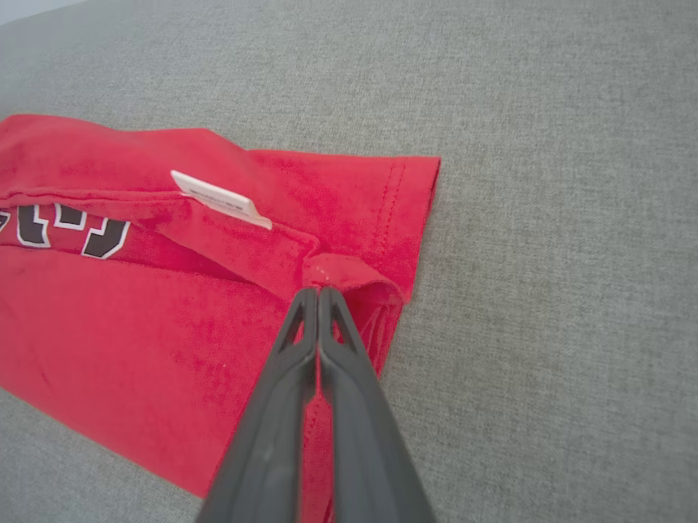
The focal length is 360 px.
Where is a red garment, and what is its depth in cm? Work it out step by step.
Position in the image: (124, 338)
Edge pixels: (123, 455), (163, 130)
Apparent size = √((163 - 123)² + (455 - 130)²) = 327 px
Actual size ≈ 14.1 cm
Depth = focal length · actual size / apparent size = 360 · 14.1 / 327 = 15.5 cm
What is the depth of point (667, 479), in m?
0.090
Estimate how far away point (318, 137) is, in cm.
16.7
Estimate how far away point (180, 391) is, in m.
0.128
